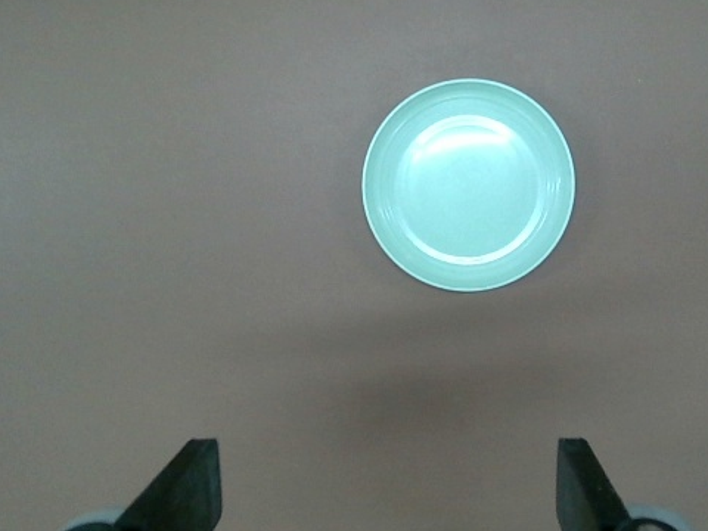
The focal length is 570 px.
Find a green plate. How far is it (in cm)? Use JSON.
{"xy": [469, 177], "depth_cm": 54.9}
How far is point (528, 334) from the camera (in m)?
0.566
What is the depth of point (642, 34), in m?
0.543
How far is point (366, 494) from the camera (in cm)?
58.1
